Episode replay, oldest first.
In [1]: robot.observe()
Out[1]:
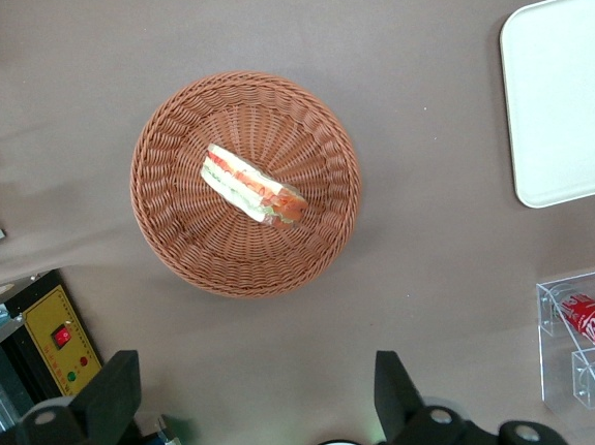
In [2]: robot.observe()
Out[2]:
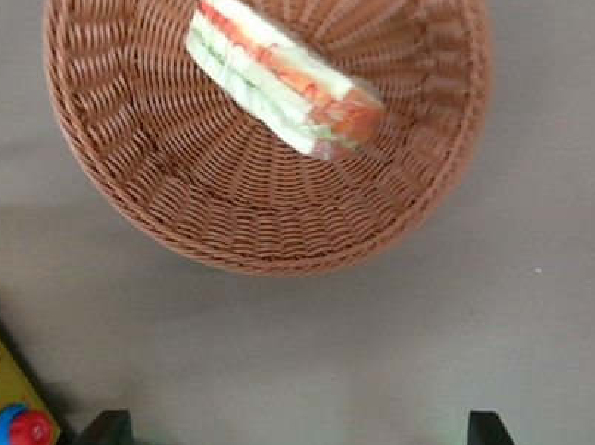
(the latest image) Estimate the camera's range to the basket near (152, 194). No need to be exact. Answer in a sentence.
Relative to the camera, the basket near (152, 194) sits at a depth of 17 inches.
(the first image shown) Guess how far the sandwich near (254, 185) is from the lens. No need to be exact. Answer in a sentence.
The sandwich near (254, 185) sits 18 inches from the camera.
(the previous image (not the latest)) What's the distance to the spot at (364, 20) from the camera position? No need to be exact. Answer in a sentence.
The distance from the camera to the spot at (364, 20) is 20 inches.
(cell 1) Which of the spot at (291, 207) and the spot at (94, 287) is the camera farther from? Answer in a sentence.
Measured from the camera, the farther of the spot at (291, 207) and the spot at (94, 287) is the spot at (94, 287).
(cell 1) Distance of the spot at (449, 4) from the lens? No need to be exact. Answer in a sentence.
Along the camera's viewing axis, the spot at (449, 4) is 20 inches out.
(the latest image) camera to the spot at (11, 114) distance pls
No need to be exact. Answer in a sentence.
Measured from the camera, the spot at (11, 114) is 18 inches away.
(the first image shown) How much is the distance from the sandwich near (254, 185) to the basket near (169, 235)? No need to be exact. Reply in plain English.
Straight-line distance, the sandwich near (254, 185) to the basket near (169, 235): 7 inches.
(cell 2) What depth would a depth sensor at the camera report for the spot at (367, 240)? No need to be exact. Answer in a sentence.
The camera is separated from the spot at (367, 240) by 17 inches.
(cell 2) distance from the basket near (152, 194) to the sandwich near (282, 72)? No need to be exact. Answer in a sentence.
The segment joining the basket near (152, 194) and the sandwich near (282, 72) has a length of 6 inches.
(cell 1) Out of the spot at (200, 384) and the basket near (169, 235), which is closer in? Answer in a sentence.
Comparing how far the spot at (200, 384) and the basket near (169, 235) are from the camera, the nearer is the basket near (169, 235).
